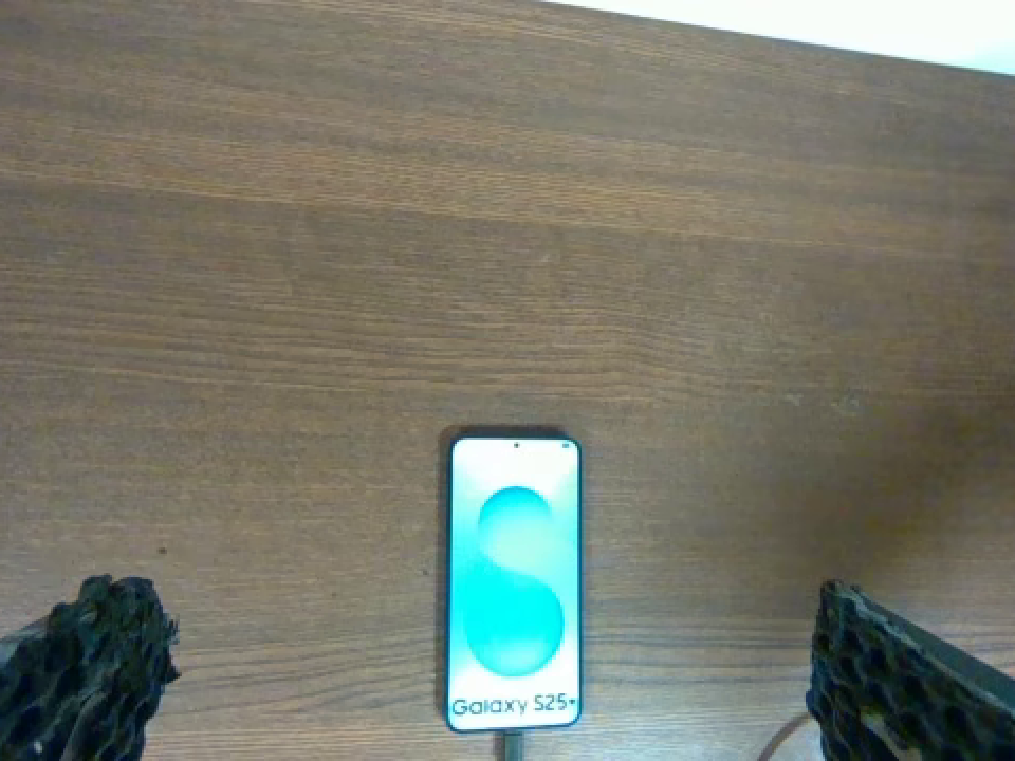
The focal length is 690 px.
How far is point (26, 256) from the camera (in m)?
0.355
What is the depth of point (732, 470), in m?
0.422
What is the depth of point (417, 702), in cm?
36.8
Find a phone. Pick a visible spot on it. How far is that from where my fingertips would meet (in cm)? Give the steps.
Where the fingertips would meet: at (495, 624), depth ≈ 9.5 cm
Phone: at (512, 652), depth ≈ 37.2 cm
Forward = object depth − fingertip depth = 37.2 − 9.5 = 27.7 cm
Right of the fingertips ≈ 0.6 cm
Down from the fingertips ≈ 11.3 cm
Distance = √(forward² + right² + down²) = √(27.7² + 0.6² + 11.3²) = 29.9 cm
